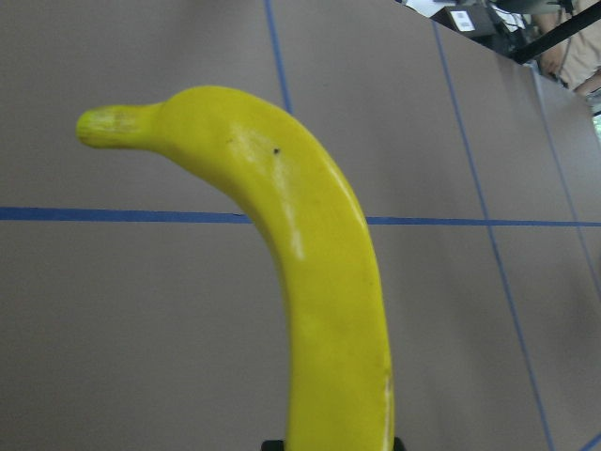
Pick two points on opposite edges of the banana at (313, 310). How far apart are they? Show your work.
Actual span: about 14.3 cm
Edge pixels: (171, 97), (393, 430)
Span in the image = sqrt((393 - 171)^2 + (430 - 97)^2) = 400 px
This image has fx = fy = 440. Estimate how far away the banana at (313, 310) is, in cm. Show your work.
Distance from the camera = focal length * actual span / span in the image = 440 * 14.3 / 400 = 15.7 cm
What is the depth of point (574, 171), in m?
1.203
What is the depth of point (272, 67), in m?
0.540
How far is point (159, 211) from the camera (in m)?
0.398
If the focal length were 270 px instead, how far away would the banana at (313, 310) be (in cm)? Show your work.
Distance from the camera = focal length * actual span / span in the image = 270 * 14.3 / 400 = 9.7 cm
